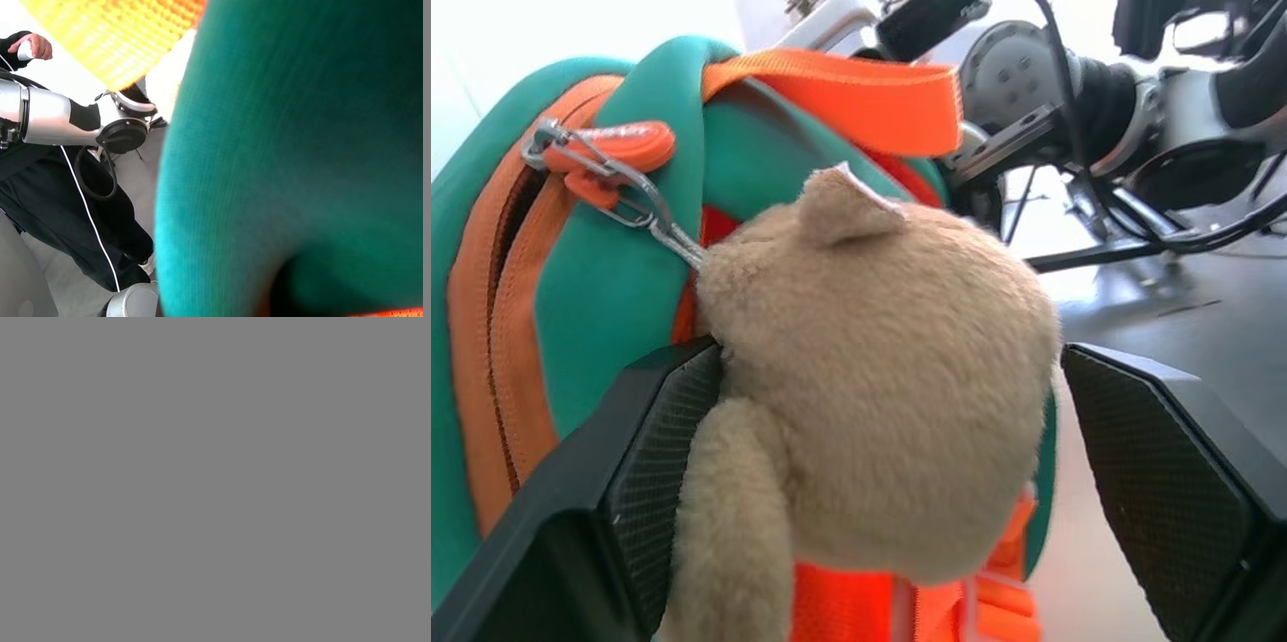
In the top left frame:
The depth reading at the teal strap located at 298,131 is 5 centimeters.
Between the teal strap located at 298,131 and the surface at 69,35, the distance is 7 centimeters.
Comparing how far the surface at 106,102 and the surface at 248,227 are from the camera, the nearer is the surface at 248,227.
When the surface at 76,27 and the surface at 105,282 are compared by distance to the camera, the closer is the surface at 76,27.
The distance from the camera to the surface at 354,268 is 6 centimeters.
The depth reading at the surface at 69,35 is 8 centimeters.
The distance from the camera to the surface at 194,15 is 7 centimeters.
